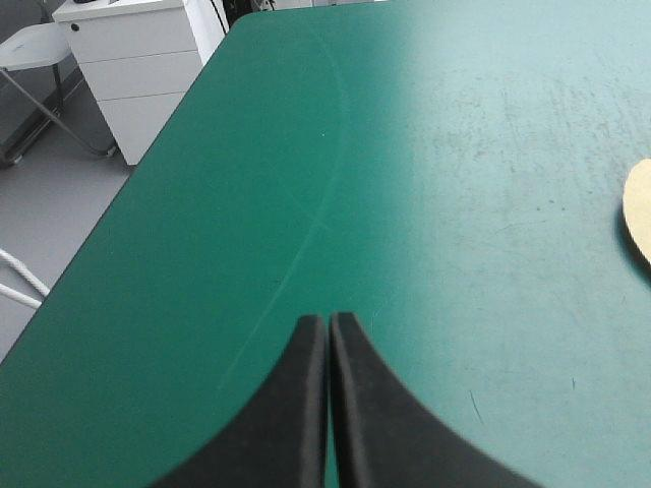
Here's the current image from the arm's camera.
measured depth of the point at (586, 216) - 36.1 centimetres
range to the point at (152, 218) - 43.3 centimetres
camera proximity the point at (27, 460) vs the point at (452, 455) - The point at (452, 455)
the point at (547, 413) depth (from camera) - 26.6 centimetres
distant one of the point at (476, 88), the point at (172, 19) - The point at (172, 19)
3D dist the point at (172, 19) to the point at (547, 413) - 175.3 centimetres
